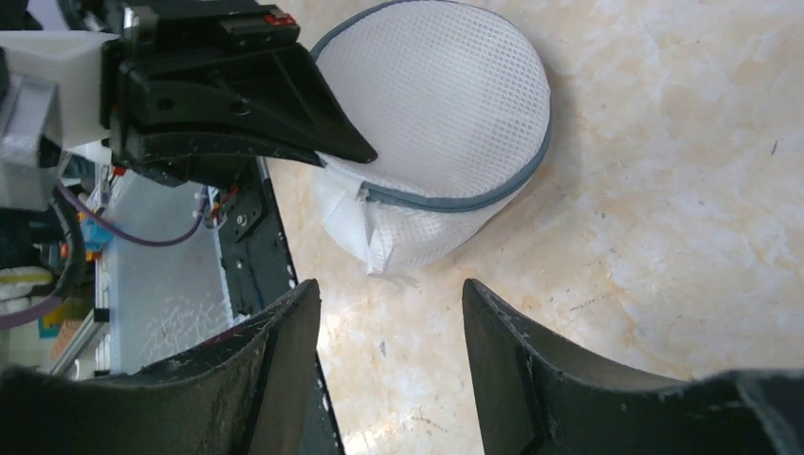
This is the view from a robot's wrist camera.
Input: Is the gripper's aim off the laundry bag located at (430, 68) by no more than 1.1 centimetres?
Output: no
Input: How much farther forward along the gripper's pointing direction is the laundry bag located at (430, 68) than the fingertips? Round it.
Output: 18 centimetres
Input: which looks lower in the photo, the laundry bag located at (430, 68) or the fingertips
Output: the fingertips
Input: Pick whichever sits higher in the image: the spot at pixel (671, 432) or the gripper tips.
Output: the gripper tips
